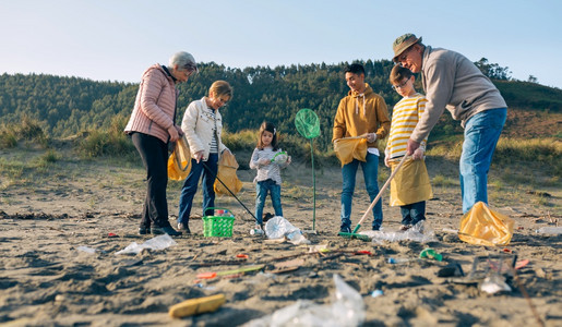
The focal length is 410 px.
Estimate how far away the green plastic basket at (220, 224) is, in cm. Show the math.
Edges: (202, 220), (234, 220)
True span ≈ 32.0 cm
Span in the image = 234 - 202 = 32 px
Distance from the camera = focal length · true span / span in the image = 410 · 32.0 / 32 = 410.0 cm
